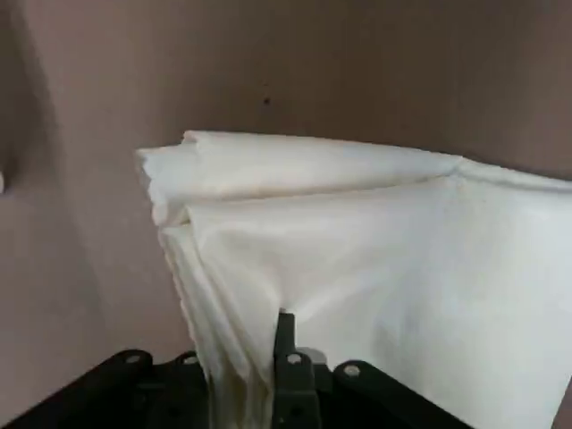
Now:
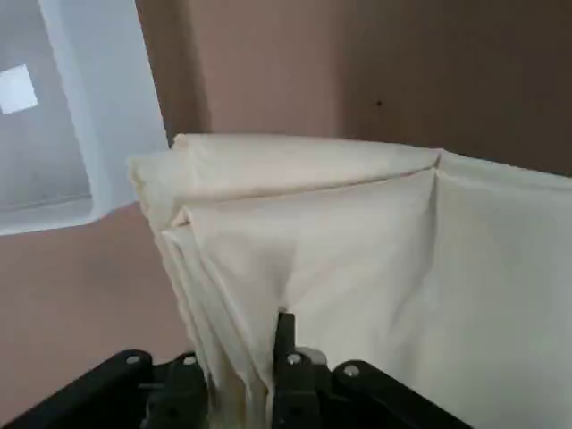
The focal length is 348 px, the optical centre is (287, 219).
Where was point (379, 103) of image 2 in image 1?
[267, 100]
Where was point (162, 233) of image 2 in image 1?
moved
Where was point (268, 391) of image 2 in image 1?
moved
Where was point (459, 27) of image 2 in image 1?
[348, 30]
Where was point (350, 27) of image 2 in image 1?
[235, 13]
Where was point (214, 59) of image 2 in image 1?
[58, 29]
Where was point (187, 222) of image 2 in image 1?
moved
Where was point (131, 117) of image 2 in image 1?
out of view
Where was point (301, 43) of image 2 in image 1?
[176, 24]
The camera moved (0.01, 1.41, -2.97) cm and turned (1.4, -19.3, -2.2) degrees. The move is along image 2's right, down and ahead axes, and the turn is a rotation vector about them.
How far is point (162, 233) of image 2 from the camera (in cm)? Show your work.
Same point in image 1: it moved, so can't triangulate
Depth by eye ~ 11.5 cm
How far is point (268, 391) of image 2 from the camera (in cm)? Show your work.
Same point in image 1: it moved, so can't triangulate
Depth by eye ~ 11.6 cm
